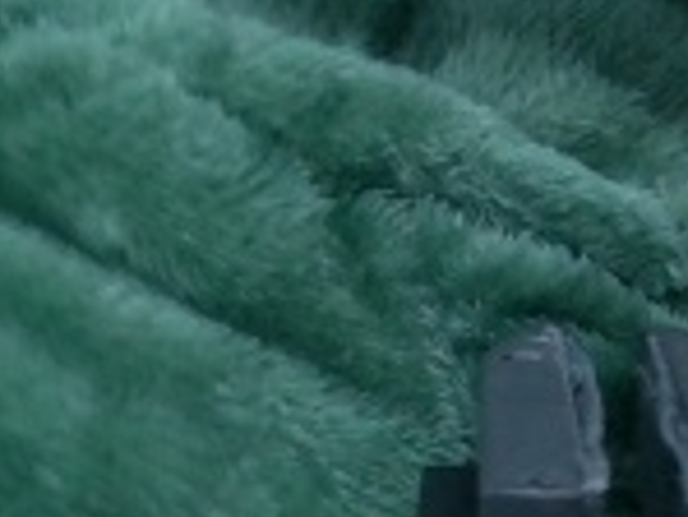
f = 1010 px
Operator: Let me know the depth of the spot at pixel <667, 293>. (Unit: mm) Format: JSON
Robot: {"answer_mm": 99}
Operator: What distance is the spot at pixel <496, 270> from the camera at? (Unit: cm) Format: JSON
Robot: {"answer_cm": 9.9}
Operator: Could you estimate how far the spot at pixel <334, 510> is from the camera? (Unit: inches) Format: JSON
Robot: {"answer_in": 3.6}
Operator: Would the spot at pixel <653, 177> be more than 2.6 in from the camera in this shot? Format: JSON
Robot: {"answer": true}
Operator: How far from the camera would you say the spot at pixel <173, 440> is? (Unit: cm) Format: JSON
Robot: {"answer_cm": 9.8}
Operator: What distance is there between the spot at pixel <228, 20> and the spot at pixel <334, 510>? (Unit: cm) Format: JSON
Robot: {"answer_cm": 5.5}
